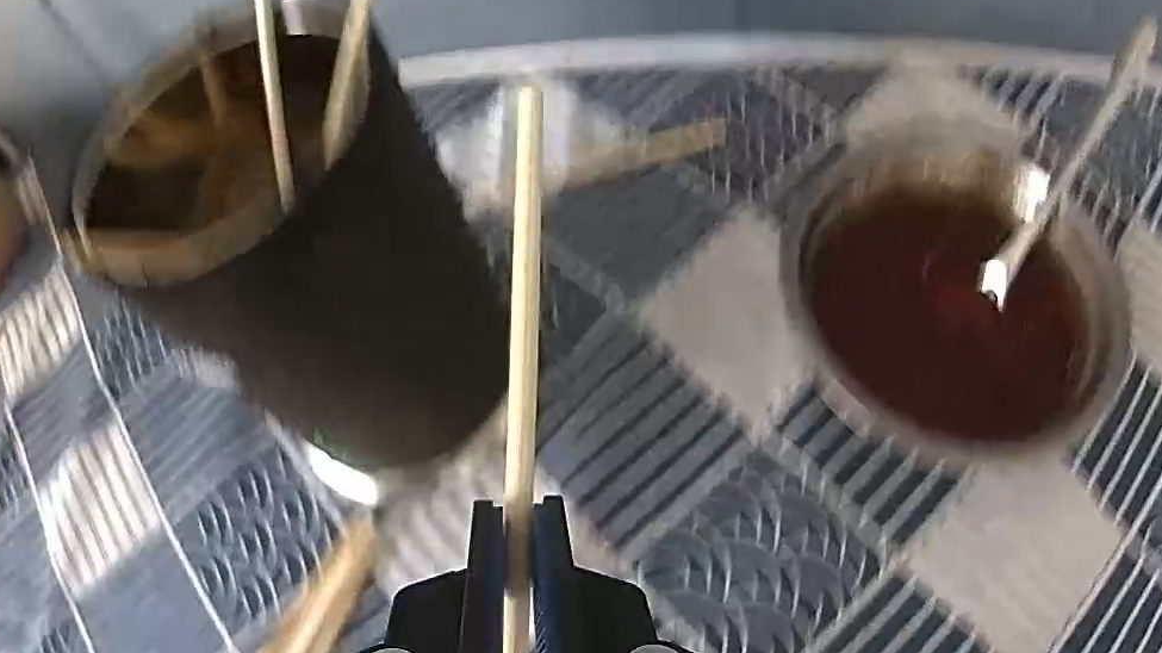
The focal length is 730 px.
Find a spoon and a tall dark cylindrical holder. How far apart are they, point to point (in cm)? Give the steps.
Spoon: at (995, 277), depth: about 24.8 cm
Tall dark cylindrical holder: at (360, 319), depth: about 20.1 cm
Gap in the image plane: about 24.1 cm
Depth gap = 24.8 - 20.1 = 4.7 cm
Straight-line distance = sqrt(gap in the image plane^2 + depth gap^2) = sqrt(24.1^2 + 4.7^2) = 24.6 cm
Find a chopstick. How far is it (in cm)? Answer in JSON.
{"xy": [526, 250], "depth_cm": 13.5}
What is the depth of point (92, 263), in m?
0.170
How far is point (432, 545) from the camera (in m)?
0.281
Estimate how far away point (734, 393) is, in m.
0.278
